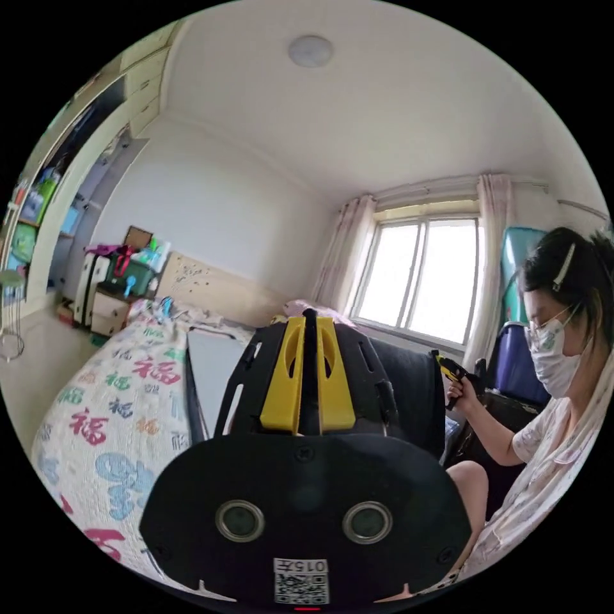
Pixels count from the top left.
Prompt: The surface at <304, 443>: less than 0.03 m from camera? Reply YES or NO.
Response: NO

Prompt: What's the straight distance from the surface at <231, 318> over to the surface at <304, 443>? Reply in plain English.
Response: The distance from the surface at <231, 318> to the surface at <304, 443> is 2.46 m.

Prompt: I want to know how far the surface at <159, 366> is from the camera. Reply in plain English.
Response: Along the camera's viewing axis, the surface at <159, 366> is 0.65 m out.

